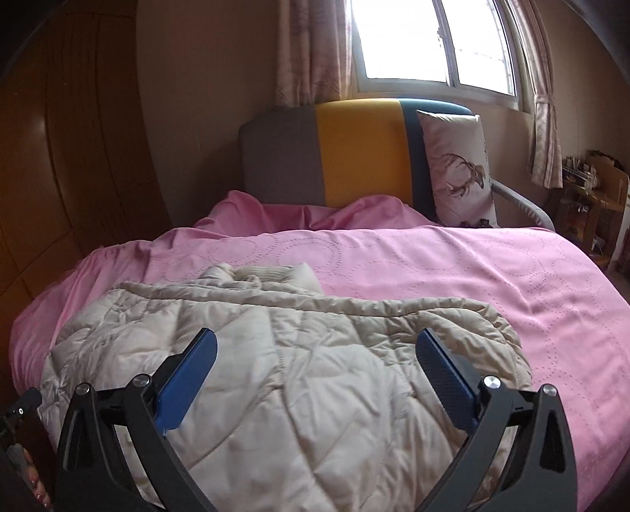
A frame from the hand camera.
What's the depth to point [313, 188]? The distance from the camera to point [313, 188] comes out to 1.012 m.
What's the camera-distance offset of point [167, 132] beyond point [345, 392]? The front-to-back separation from point [345, 392] back to point [167, 132] is 1.078 m.
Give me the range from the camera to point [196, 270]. The distance from the camera to point [196, 270] is 0.444 m.
